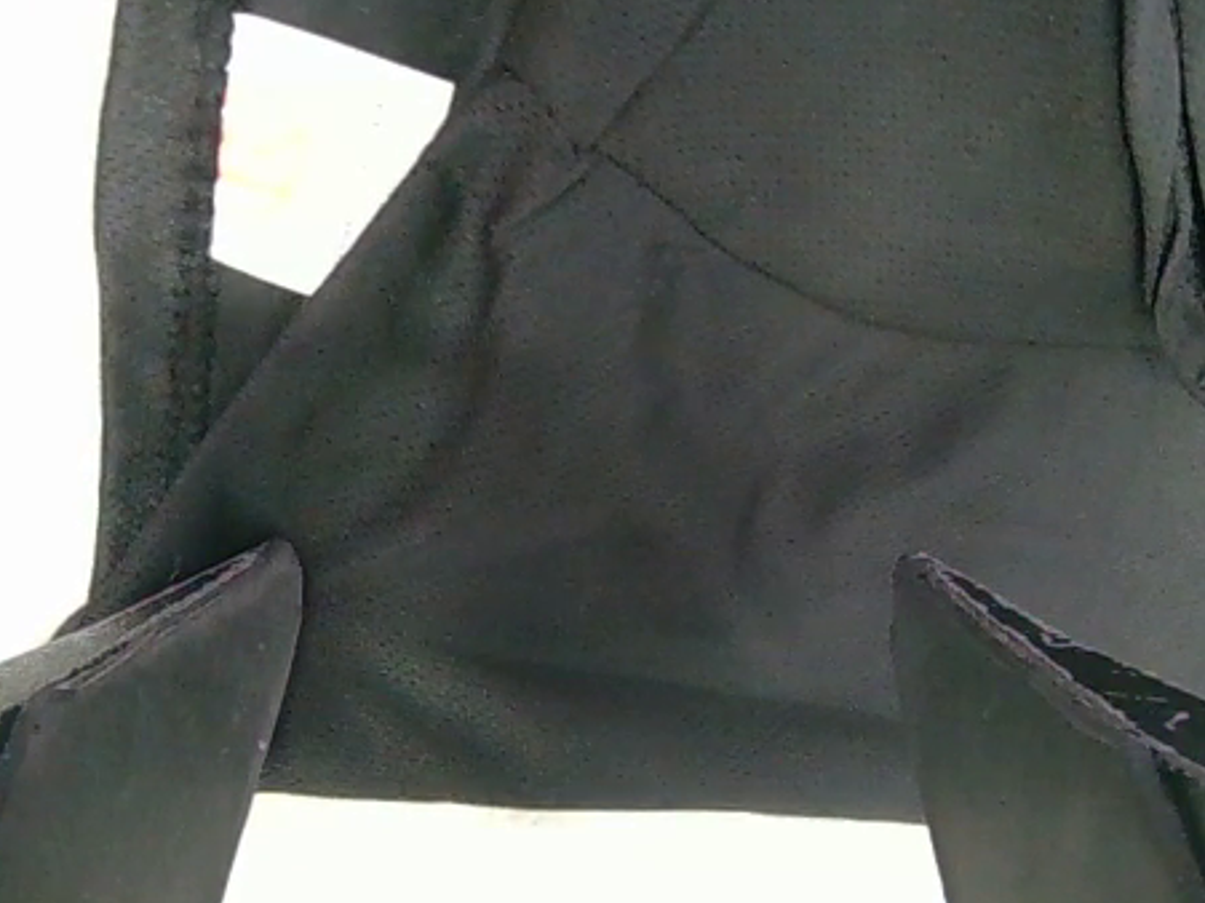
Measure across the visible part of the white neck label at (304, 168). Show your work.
Real size ≈ 3.0 cm
Opposite edges: (265, 278), (348, 50)
Size in the image = √((348 − 265)² + (278 − 50)²) = 243 px
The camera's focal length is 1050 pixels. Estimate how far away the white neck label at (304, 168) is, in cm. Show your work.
Distance from the camera = focal length × real size ÷ size in the image = 1050 × 3.0 ÷ 243 = 13.0 cm
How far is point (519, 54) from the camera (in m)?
0.132
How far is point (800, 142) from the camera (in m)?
0.143
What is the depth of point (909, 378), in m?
0.161
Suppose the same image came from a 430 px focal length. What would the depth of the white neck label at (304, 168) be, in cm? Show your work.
Distance from the camera = focal length × real size ÷ size in the image = 430 × 3.0 ÷ 243 = 5.3 cm
